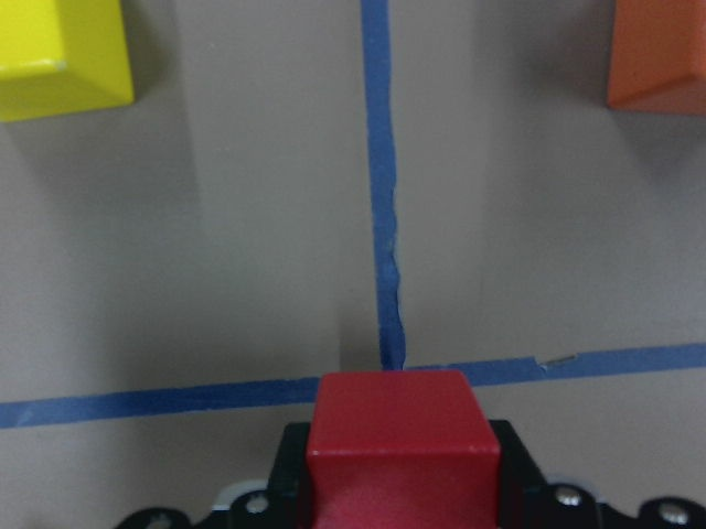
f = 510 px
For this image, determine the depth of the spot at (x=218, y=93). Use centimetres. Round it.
18 cm
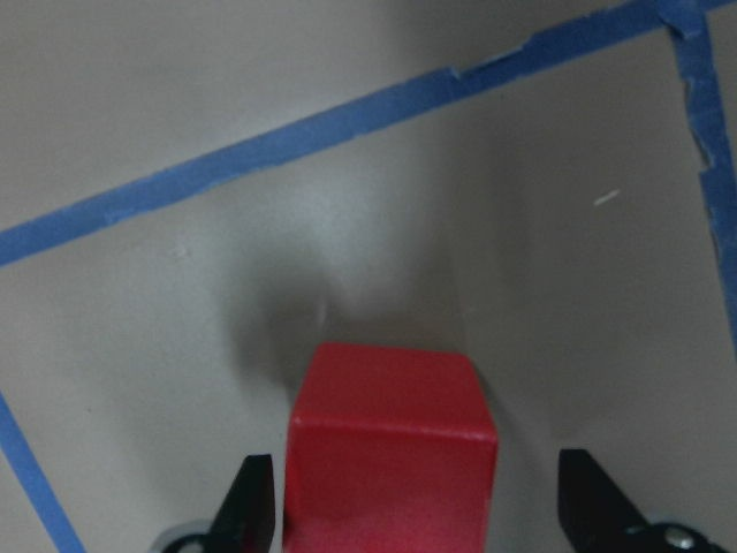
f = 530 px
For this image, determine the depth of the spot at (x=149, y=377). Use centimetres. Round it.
17 cm
